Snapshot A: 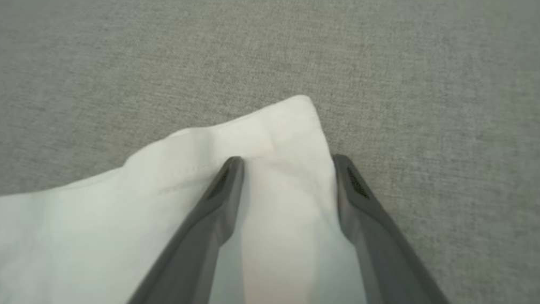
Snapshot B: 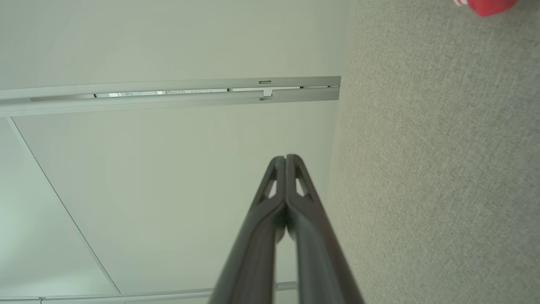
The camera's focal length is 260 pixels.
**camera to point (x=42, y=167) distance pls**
86.1 cm.

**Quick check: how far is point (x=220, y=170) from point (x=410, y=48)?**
76.8 cm.

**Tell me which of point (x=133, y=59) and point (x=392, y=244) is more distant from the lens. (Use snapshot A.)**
Point (x=133, y=59).

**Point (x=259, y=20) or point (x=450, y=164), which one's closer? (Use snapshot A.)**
Point (x=450, y=164).

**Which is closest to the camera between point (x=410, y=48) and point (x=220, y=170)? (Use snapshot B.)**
Point (x=410, y=48).

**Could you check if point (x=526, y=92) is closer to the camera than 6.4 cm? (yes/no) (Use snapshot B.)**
No.

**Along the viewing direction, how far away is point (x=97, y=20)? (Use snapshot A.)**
15.1 cm.

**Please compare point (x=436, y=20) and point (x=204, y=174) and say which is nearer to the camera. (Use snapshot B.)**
Point (x=436, y=20).

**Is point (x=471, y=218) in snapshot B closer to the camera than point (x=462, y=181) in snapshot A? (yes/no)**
No.

